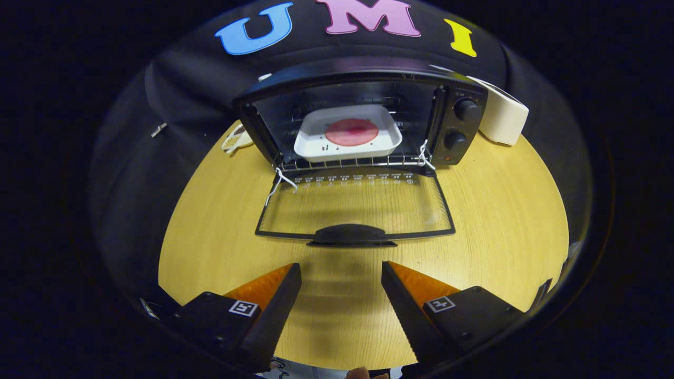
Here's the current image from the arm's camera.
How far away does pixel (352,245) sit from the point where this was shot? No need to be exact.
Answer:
22 centimeters
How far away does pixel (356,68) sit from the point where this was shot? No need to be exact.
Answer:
15 centimeters
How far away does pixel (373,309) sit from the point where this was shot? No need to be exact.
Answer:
17 centimeters
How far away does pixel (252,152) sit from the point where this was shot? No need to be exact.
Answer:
41 centimeters
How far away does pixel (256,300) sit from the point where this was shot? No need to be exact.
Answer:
8 centimeters
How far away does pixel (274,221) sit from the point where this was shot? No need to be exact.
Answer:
27 centimeters
